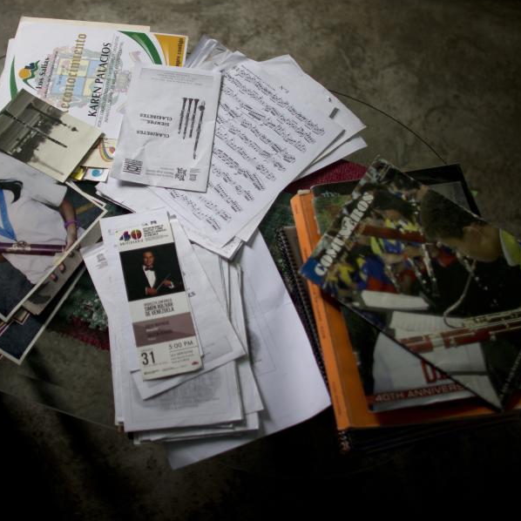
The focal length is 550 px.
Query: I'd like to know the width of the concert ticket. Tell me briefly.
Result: I'd estimate 6.7 cm.
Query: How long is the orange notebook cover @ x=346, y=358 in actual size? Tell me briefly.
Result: About 27.3 cm, I think.
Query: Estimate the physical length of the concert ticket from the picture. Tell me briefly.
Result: Maybe 18.9 cm.
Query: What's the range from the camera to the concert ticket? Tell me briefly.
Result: Its depth is about 63.8 cm.
